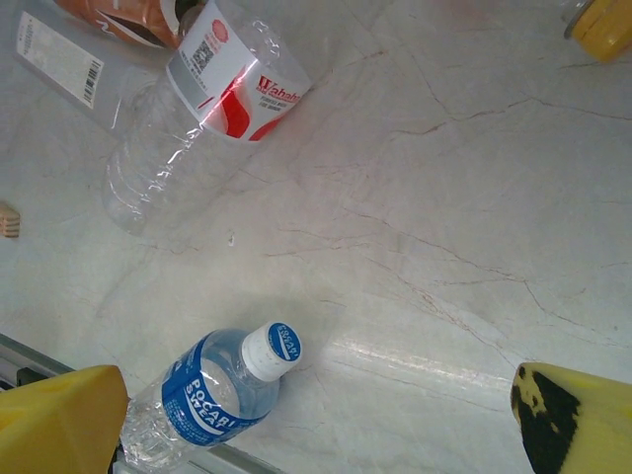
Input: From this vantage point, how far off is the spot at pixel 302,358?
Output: Approximately 26.0 cm
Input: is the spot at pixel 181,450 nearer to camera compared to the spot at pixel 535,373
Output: No
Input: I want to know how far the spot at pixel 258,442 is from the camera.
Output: Approximately 28.8 cm
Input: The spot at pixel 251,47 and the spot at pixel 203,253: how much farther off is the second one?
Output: Approximately 11.0 cm
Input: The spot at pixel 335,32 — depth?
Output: Approximately 22.9 cm
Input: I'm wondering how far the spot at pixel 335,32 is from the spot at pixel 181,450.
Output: Approximately 27.9 cm
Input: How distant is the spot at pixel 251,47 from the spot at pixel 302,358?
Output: Approximately 19.0 cm
